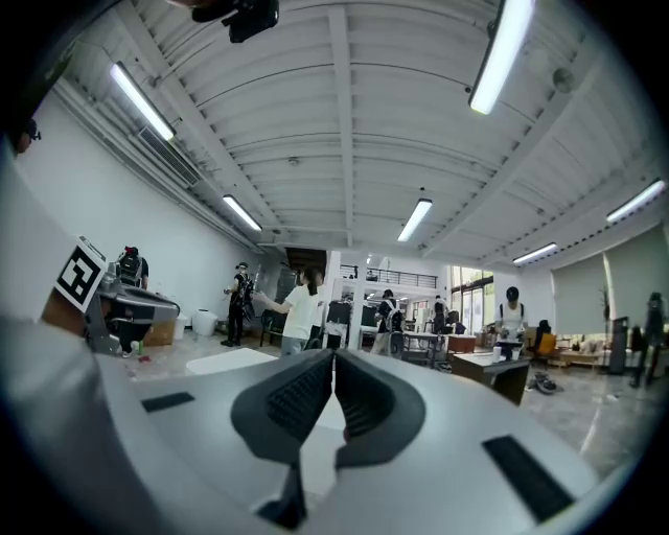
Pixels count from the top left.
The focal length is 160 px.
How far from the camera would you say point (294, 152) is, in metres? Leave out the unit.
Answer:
1.61
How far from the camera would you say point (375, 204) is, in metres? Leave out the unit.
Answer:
2.39
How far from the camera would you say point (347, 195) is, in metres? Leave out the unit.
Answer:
2.08
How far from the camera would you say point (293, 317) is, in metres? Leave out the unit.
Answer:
1.54
